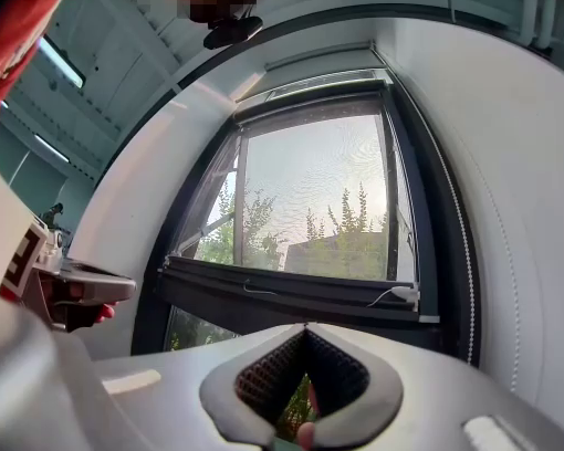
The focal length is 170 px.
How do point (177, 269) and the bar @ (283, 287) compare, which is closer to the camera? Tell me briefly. Looking at point (177, 269) and the bar @ (283, 287), what sits nearer the lens is the bar @ (283, 287).
